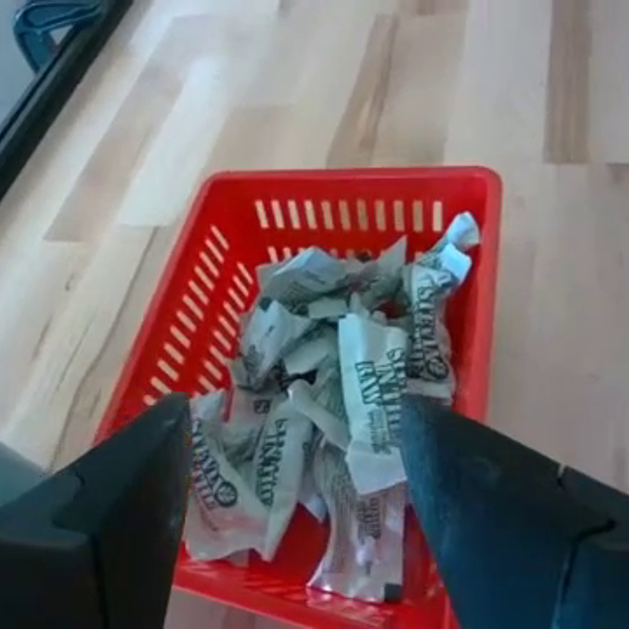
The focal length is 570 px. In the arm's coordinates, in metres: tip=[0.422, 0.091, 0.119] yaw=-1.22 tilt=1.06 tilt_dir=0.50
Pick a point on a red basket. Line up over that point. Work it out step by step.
Red basket: pixel (266, 215)
Spot straight below the gripper: (358, 562)
Offset right in the image ≈ -0.017 m
Offset up in the image ≈ 0.129 m
Image right, in the arm's axes = (cos(yaw), sin(yaw)) = (cos(-1.22), sin(-1.22)) = (0.344, -0.939)
Image up, in the arm's axes = (-sin(yaw), cos(yaw)) = (0.939, 0.344)
Move = offset right · image right + offset up · image up = -0.017 · (0.344, -0.939) + 0.129 · (0.939, 0.344) = (0.115, 0.060) m
New position = tip + move = (0.422, 0.091) + (0.115, 0.060) = (0.537, 0.151) m
Distance to move = √(0.115² + 0.060²) = 0.130 m
Lined up before the move (within 0.02 m)? 0.130 ≥ 0.02, so no
